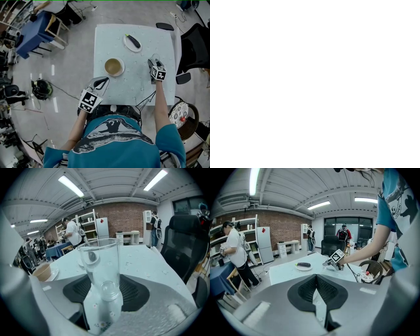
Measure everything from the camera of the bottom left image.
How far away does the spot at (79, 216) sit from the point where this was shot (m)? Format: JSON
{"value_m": 2.051}
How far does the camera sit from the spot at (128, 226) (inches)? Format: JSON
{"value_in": 96.9}
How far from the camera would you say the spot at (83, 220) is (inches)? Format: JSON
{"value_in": 101.9}
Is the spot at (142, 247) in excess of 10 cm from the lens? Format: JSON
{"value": true}
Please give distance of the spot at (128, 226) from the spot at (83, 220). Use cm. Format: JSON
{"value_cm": 263.8}
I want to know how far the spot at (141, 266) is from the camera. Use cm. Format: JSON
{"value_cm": 16.2}
